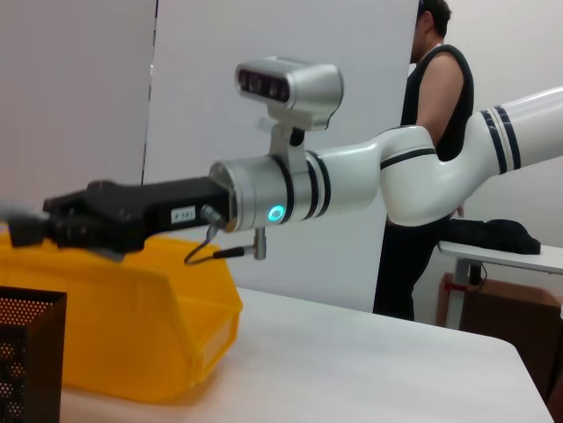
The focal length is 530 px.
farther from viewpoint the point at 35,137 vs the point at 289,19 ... The point at 289,19
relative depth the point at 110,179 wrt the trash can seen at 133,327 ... 34.7 centimeters
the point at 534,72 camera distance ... 249.9 centimeters
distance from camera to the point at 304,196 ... 46.4 centimeters
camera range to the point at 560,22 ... 245.6 centimeters
